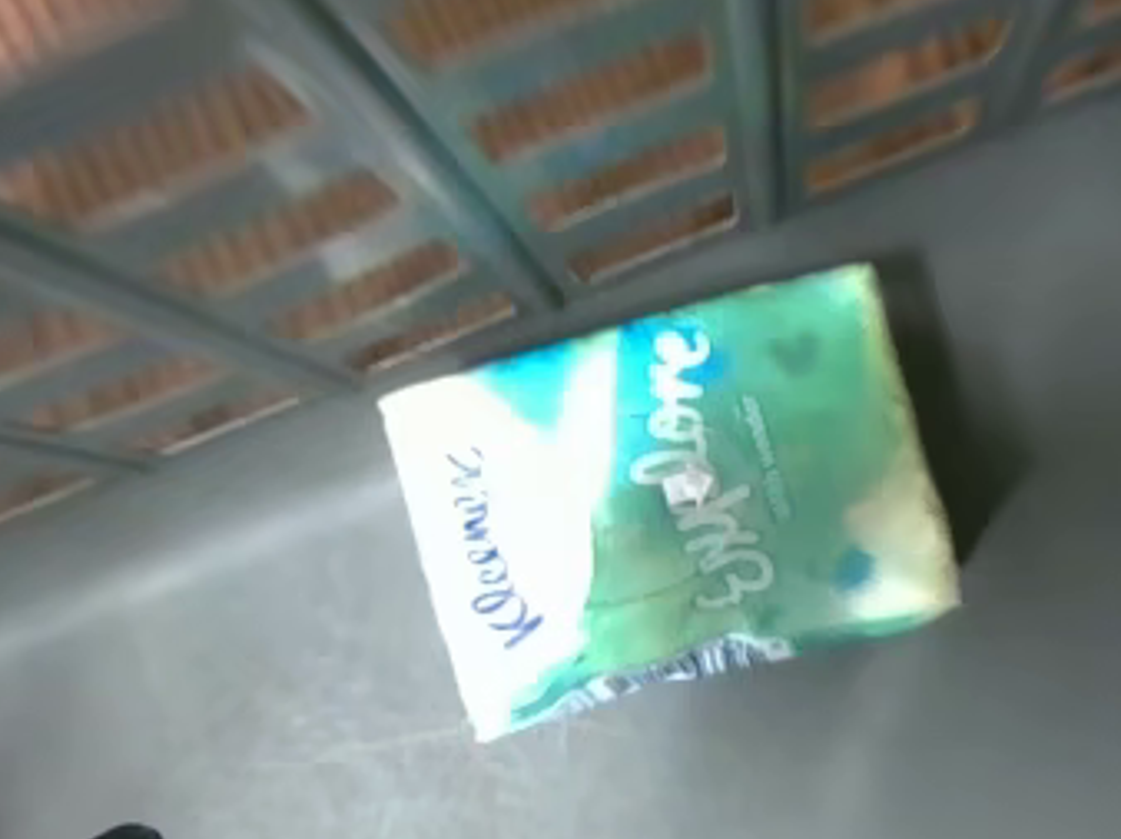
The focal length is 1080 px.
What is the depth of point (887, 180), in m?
0.163
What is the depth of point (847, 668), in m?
0.176
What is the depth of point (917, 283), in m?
0.172
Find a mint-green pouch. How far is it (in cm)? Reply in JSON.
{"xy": [681, 528], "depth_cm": 15.1}
